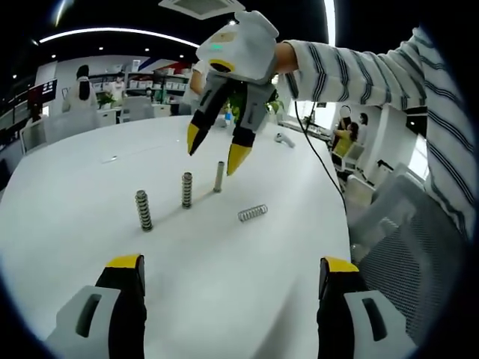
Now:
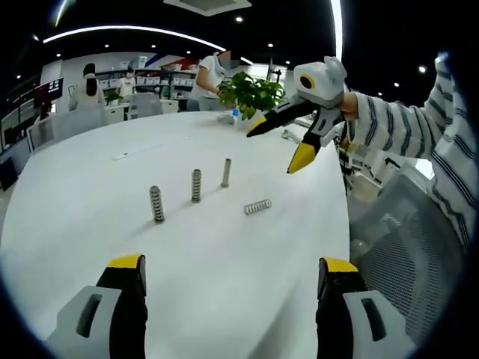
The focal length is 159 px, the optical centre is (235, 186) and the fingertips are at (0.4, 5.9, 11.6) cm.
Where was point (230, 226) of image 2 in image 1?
[225, 232]
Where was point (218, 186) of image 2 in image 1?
[210, 191]
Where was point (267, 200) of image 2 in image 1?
[263, 206]
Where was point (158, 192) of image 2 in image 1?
[145, 197]
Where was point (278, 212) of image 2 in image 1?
[274, 218]
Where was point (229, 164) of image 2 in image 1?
[222, 167]
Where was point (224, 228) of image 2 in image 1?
[218, 236]
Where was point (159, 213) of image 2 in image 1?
[147, 220]
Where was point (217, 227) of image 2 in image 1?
[210, 235]
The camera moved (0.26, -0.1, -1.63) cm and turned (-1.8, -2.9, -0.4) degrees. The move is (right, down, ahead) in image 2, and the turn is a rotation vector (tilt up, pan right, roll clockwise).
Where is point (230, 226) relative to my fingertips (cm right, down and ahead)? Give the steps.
Match in image 1: (225, 232)
Lens distortion: small
Corrected for the turn = (225, 232) rotated by (1.8, 2.9, 0.4) degrees = (233, 227)
Disparity in x = 233 - 230 = 3 px, too small to triangulate
Estimated depth ≈ 23.3 cm
Right of the camera = (x - centre x) · depth / focal length = (230 - 235) · 23.3 / 159 = -0.7 cm
Down from the camera = (y - centre y) · depth / focal length = (226 - 186) · 23.3 / 159 = 5.9 cm
From the fingertips = (right, down, depth) - fingertips = (-0.7, 5.9, 23.3) - (0.4, 5.9, 11.6) = (-1.1, 0.0, 11.7) cm
Between the fingers? no
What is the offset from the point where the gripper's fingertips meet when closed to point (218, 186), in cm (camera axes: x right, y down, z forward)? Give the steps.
Match in image 1: (210, 191)
Lens distortion: small
Corrected for the turn = (210, 191) rotated by (1.8, 2.9, 0.4) degrees = (218, 186)
Disparity in x = 218 - 218 = 0 px, too small to triangulate
Estimated depth ≈ 31.9 cm
Right of the camera = (x - centre x) · depth / focal length = (218 - 235) · 31.9 / 159 = -3.4 cm
Down from the camera = (y - centre y) · depth / focal length = (186 - 186) · 31.9 / 159 = 0.0 cm
From the fingertips = (right, down, depth) - fingertips = (-3.4, 0.0, 31.9) - (0.4, 5.9, 11.6) = (-3.8, -5.9, 20.3) cm
Between the fingers? no
